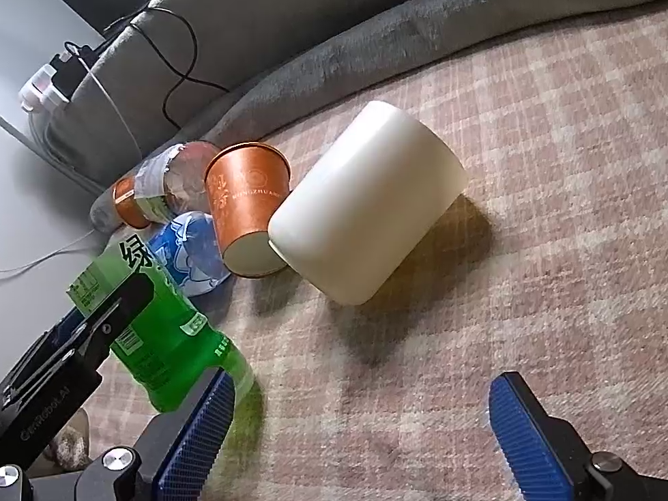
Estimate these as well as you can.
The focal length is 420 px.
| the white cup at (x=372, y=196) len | 0.094 m. |
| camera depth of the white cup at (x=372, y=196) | 0.197 m. |
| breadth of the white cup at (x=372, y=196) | 0.066 m. |
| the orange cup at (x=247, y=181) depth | 0.286 m. |
